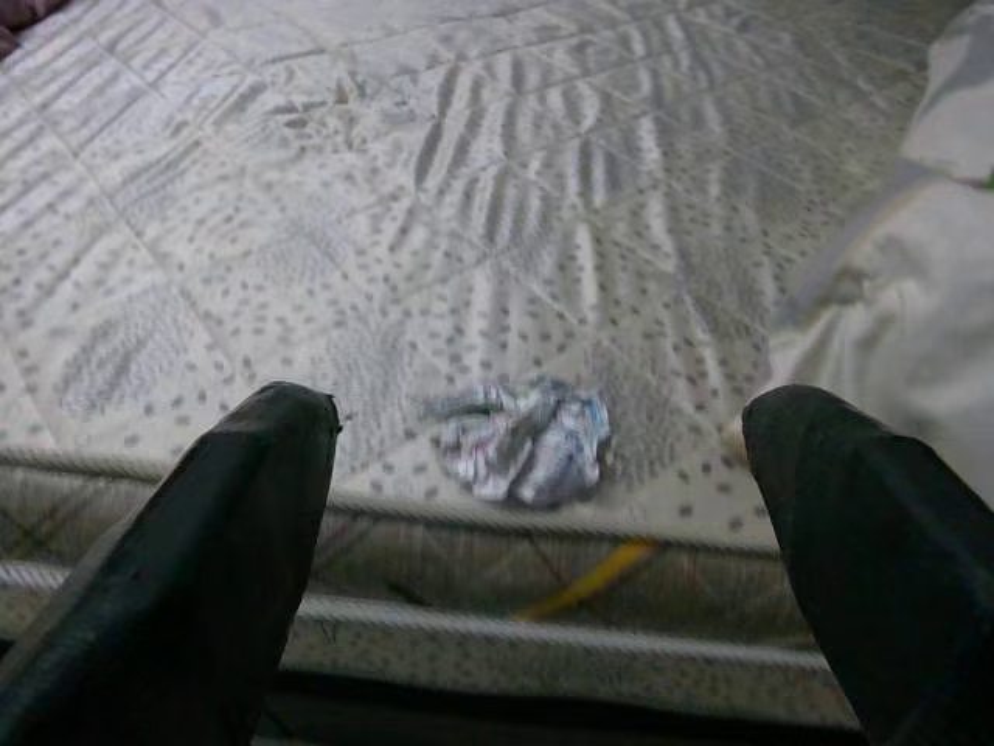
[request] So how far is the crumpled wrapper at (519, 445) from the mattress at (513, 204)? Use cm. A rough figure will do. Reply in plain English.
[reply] The distance separating the crumpled wrapper at (519, 445) and the mattress at (513, 204) is roughly 25 centimeters.
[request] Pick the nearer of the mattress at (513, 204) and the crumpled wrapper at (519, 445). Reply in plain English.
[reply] Between the mattress at (513, 204) and the crumpled wrapper at (519, 445), the one that comes first in depth is the crumpled wrapper.
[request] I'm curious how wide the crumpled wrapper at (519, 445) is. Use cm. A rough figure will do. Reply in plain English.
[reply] The width across the crumpled wrapper at (519, 445) works out to 10 centimeters.
